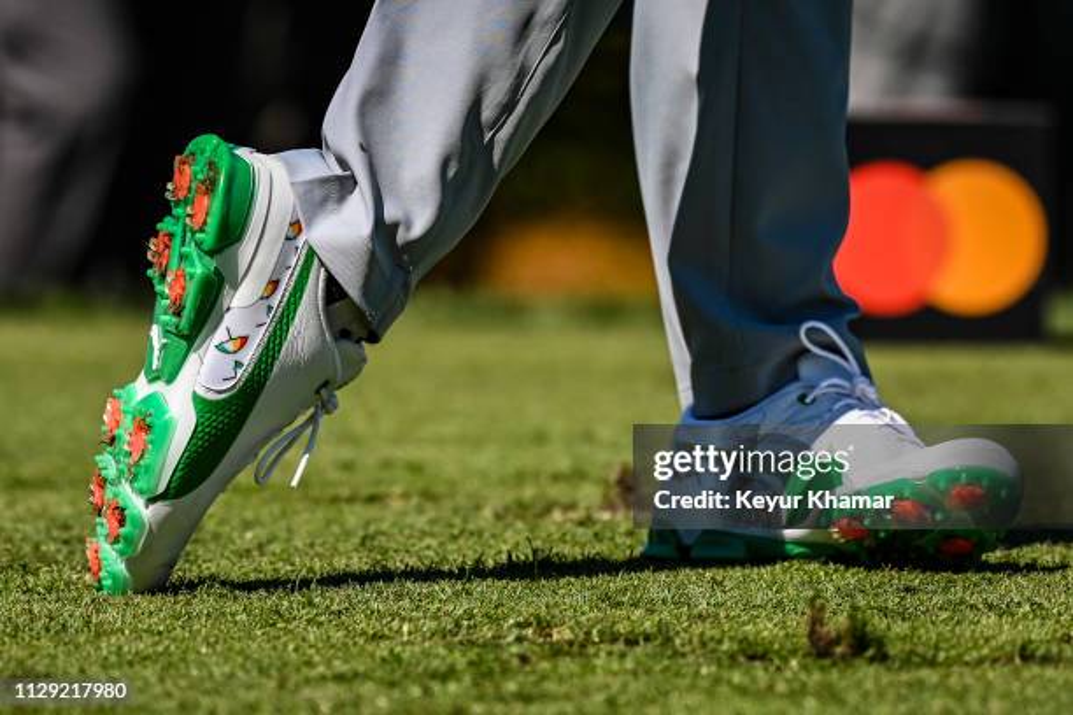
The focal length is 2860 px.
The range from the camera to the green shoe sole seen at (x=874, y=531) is 80.1 in.
